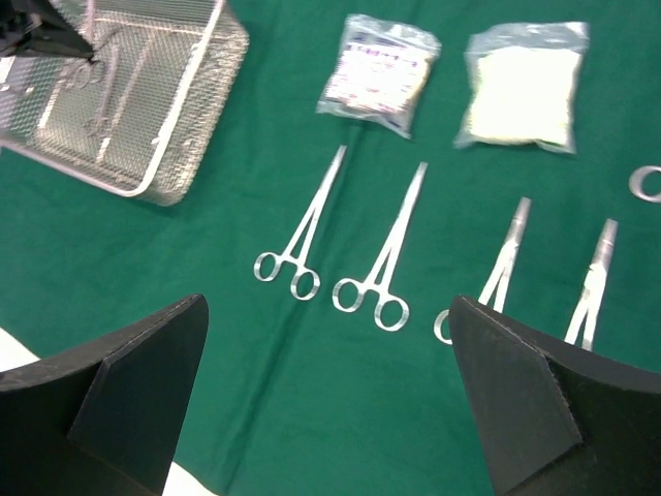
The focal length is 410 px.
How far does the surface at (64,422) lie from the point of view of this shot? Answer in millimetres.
71 mm
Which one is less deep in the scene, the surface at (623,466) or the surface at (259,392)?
The surface at (623,466)
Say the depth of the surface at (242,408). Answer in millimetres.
405 mm
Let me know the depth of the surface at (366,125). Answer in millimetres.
411 mm
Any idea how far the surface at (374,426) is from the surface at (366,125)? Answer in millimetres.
285 mm
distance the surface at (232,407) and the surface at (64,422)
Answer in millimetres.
366 mm
